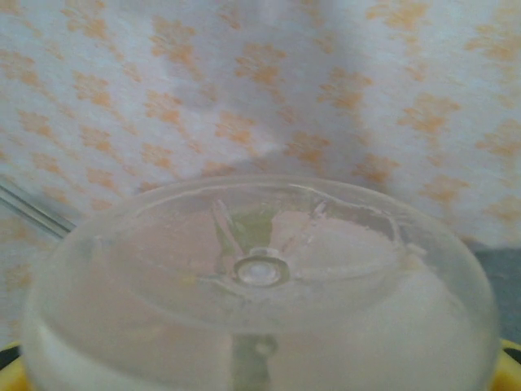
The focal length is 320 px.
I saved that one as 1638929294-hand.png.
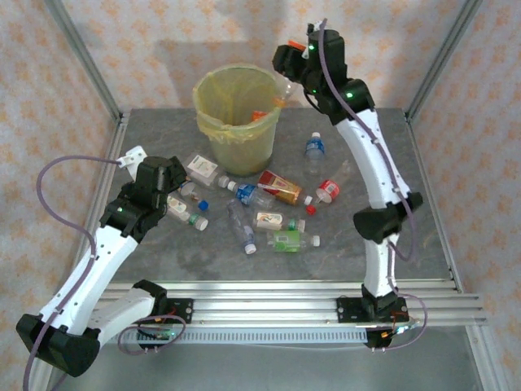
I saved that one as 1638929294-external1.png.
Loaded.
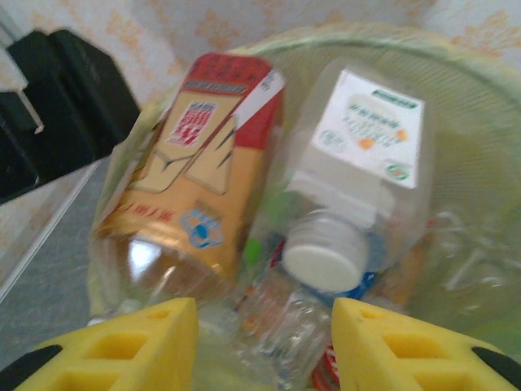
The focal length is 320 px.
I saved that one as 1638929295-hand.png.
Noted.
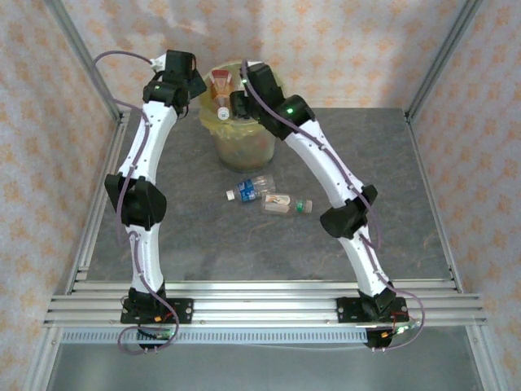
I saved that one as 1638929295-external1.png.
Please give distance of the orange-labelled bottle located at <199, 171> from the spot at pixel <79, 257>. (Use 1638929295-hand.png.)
46.9 centimeters.
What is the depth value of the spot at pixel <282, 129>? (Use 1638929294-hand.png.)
39.2 centimeters.
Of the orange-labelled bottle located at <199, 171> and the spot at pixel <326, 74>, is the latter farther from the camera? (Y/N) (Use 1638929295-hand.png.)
Y.
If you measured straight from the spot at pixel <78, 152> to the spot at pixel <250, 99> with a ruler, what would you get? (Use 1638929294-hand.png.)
31.4 centimeters.
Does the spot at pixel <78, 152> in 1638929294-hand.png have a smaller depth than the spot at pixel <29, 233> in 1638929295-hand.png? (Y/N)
Y.
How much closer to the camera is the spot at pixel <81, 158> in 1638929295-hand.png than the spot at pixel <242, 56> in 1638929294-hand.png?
17.7 centimeters.
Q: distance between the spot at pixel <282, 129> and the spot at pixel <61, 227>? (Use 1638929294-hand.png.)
55.4 centimeters.
